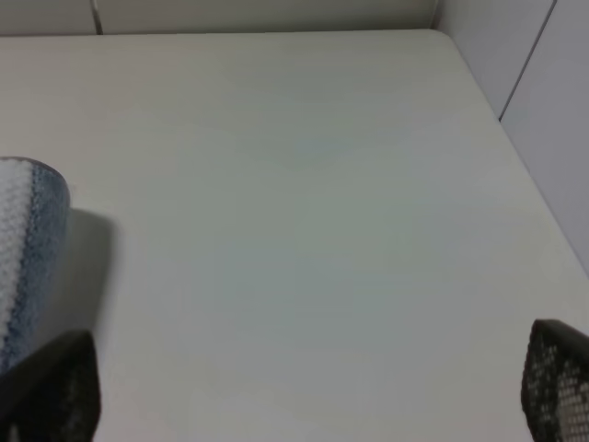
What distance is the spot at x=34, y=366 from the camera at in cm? 9.3
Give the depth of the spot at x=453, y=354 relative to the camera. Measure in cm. 40.4
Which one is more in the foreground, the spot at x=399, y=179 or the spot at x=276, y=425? spot at x=276, y=425
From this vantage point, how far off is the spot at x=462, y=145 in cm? 56.7
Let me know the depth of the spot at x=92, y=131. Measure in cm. 54.6
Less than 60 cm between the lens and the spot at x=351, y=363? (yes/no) Yes.
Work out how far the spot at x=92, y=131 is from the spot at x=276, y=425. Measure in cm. 34.0
